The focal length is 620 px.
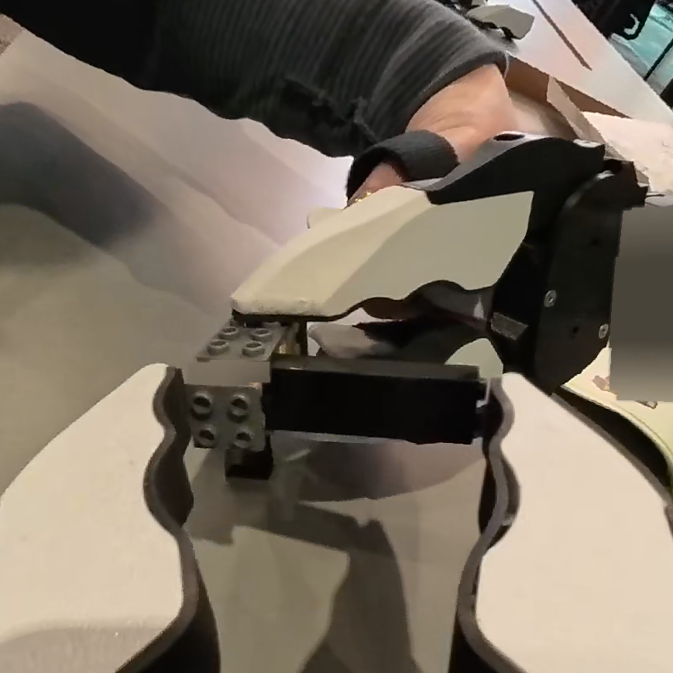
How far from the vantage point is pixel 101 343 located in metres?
0.242

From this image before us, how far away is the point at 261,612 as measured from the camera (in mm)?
187

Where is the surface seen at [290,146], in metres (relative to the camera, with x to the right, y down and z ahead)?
(-0.030, -0.119, 0.433)

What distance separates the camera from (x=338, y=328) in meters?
0.225

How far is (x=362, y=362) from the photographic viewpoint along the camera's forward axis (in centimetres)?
13.5

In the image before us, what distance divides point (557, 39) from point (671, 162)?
418mm

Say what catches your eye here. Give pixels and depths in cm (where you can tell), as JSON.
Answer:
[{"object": "grey-and-black brick assembly", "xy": [319, 391], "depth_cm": 13.2}, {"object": "grey brick", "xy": [228, 403]}]

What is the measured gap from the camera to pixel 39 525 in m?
0.082

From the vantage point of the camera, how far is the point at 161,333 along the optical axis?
25.9cm

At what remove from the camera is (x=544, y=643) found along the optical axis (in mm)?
66

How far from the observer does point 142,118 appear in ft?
1.240

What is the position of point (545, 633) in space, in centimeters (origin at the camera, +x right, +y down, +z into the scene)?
(2.4, 3.4, 6.7)
